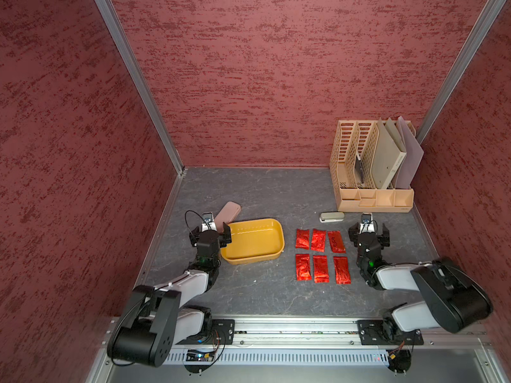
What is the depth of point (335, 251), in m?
0.93
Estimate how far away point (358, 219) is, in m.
1.04
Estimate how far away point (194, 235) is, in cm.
81.0
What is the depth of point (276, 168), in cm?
124.5
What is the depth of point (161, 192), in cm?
109.8
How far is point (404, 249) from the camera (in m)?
0.95
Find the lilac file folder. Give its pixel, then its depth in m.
(406, 176), 1.028 m
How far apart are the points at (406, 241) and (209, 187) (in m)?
0.93
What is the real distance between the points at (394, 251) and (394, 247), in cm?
1.7
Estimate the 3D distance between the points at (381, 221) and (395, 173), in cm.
22.9
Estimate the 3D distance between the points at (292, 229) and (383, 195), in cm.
43.3
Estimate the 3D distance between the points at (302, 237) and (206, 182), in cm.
56.5
